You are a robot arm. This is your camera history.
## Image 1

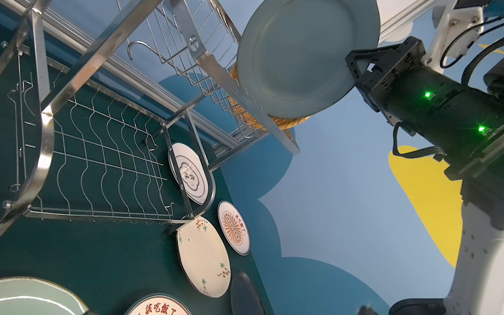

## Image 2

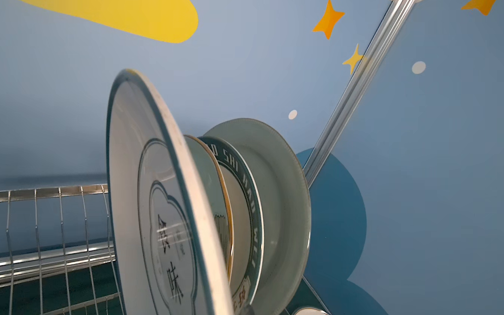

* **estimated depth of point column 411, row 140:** 23.4 inches
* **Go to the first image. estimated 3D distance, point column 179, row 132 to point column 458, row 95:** 25.9 inches
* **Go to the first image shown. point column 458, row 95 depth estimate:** 10.4 inches
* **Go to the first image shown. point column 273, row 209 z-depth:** 35.0 inches
